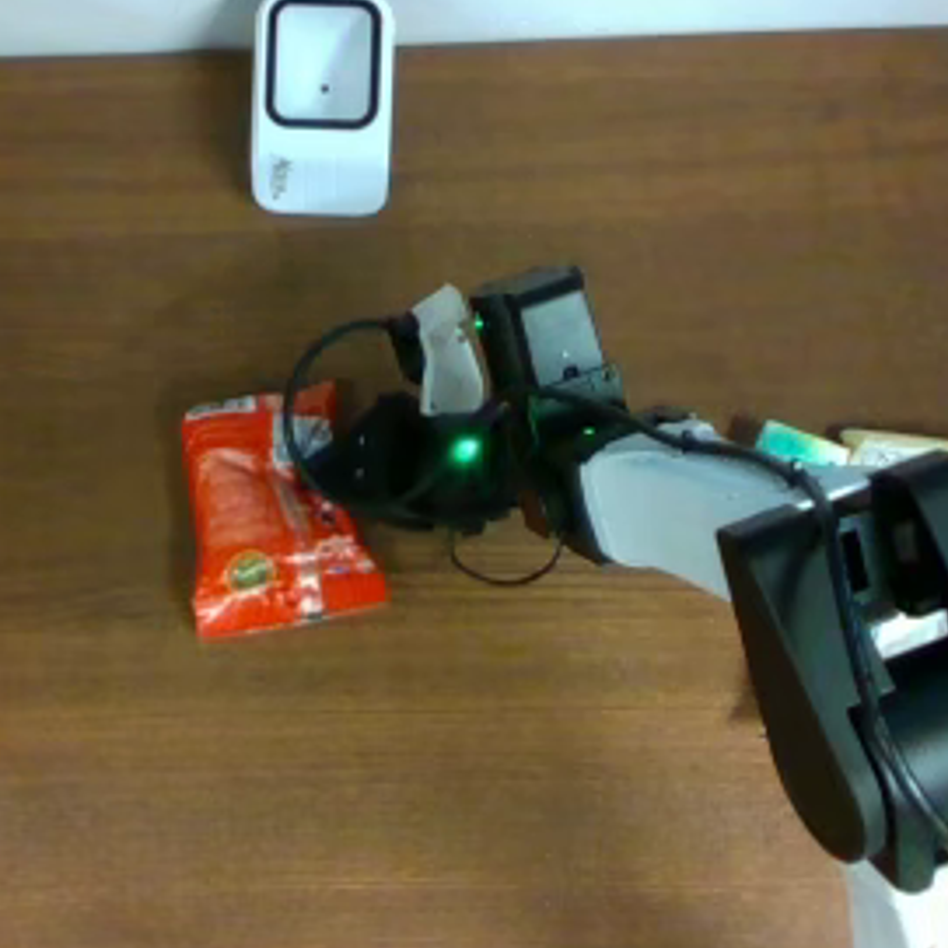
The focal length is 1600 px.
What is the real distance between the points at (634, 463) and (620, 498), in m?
0.020
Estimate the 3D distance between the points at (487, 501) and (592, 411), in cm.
8.9
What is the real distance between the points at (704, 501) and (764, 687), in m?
0.091
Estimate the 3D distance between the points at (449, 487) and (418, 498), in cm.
2.1
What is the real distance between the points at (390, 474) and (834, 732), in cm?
37.4
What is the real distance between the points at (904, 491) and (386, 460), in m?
0.341
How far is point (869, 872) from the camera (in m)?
0.578
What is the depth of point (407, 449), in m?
0.887
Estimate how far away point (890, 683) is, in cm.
54.3
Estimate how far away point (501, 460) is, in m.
0.856
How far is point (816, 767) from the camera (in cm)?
56.0
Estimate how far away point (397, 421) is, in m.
0.880
